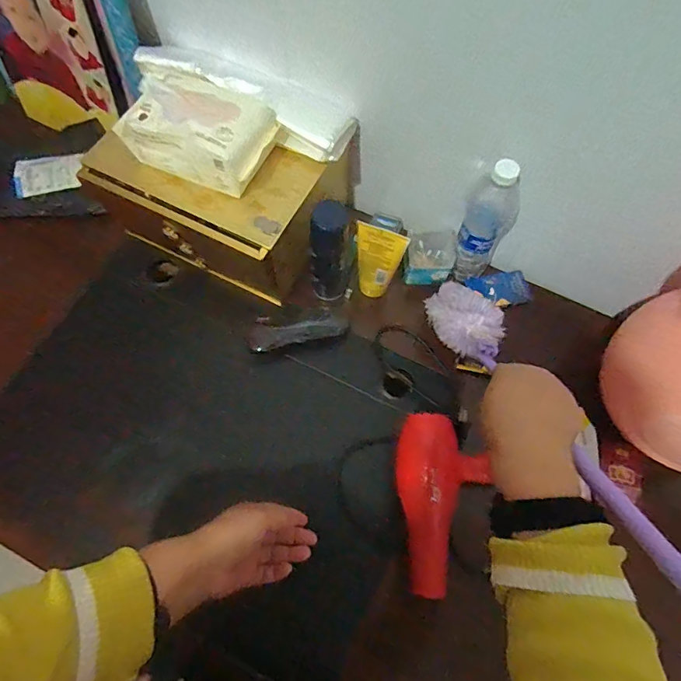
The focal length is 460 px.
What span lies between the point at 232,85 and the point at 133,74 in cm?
22.7

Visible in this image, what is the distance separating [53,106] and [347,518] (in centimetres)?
84.7

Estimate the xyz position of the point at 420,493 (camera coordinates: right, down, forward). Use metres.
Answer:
(0.100, 0.190, 0.570)

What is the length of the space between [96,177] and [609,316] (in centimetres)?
83.3

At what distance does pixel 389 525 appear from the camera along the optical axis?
0.638 m

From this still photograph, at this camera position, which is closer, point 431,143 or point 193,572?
point 193,572

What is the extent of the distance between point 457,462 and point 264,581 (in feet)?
0.904

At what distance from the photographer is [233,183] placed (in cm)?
57.9

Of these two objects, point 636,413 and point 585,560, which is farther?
point 636,413

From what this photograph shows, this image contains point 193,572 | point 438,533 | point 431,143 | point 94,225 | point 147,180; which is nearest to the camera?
point 193,572

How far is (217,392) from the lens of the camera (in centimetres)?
68.4

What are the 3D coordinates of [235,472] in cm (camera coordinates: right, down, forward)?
(-15.0, 18.8, 65.3)

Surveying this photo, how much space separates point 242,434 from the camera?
0.670 metres

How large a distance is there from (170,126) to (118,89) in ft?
0.886

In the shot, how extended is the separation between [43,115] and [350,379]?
73.1 cm

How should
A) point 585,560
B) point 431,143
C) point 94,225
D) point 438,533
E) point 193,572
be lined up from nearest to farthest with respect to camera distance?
point 585,560, point 193,572, point 438,533, point 94,225, point 431,143

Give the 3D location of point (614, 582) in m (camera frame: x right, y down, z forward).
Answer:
(0.183, 0.162, 0.306)

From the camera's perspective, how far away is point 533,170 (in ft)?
3.014

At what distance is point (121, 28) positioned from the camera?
25.73 inches

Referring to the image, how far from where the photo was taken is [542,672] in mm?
293

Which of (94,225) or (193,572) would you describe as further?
(94,225)

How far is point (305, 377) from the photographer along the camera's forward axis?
69.3 cm

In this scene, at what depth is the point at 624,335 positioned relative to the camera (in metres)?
0.603
